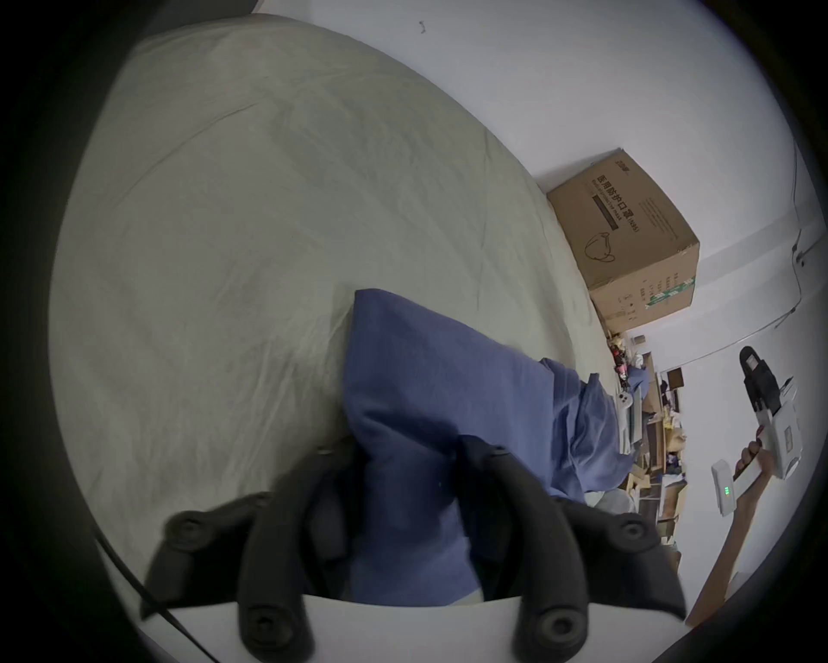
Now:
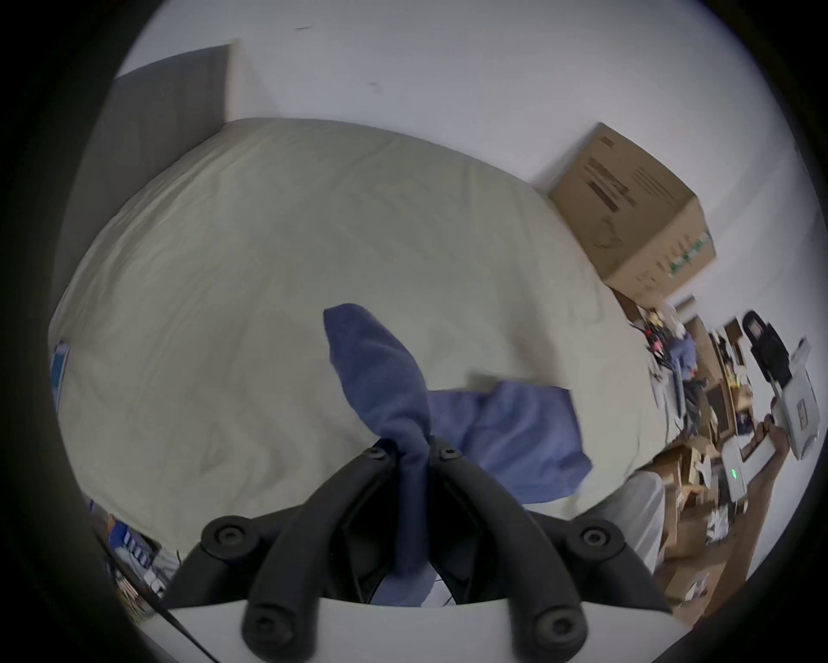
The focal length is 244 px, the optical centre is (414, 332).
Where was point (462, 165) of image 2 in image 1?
[483, 132]
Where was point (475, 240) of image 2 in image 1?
[503, 196]
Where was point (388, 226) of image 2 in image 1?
[422, 134]
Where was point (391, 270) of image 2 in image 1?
[428, 173]
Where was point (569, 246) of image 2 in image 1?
[565, 246]
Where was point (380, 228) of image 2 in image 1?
[414, 131]
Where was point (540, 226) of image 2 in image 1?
[546, 217]
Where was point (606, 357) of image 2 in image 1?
[595, 362]
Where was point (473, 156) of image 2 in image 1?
[490, 132]
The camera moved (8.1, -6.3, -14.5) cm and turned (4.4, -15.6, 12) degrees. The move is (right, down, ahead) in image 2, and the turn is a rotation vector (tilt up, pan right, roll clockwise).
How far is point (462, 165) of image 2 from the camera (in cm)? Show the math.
Same point in image 1: (483, 132)
Lens distortion: too large to triangulate
Estimated depth ≈ 74.9 cm
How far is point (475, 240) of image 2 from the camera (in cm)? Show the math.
Same point in image 1: (503, 196)
Lens distortion: too large to triangulate
Estimated depth ≈ 50.4 cm
